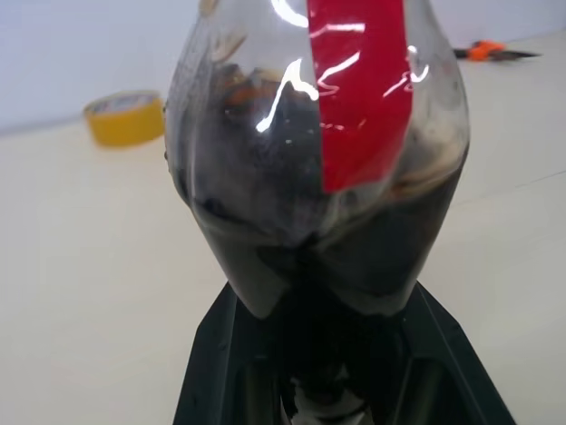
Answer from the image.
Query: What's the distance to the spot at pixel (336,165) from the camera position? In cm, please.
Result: 5.9cm
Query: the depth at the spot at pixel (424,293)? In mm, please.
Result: 74mm
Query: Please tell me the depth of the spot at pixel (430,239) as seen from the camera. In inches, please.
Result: 2.5in
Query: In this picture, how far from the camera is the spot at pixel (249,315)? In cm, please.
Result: 6.8cm
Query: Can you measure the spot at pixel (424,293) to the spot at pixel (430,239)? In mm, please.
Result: 17mm
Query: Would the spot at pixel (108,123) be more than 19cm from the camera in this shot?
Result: yes
